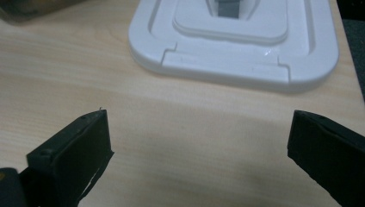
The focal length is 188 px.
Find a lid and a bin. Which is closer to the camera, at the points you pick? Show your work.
Lid: at (232, 47), depth ≈ 15.4 cm
Bin: at (27, 9), depth ≈ 19.0 cm
Compare the depths: 15.4 < 19.0
Closer to the camera: lid
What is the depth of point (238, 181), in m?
0.11
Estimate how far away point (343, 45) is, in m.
0.16
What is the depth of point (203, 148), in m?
0.12
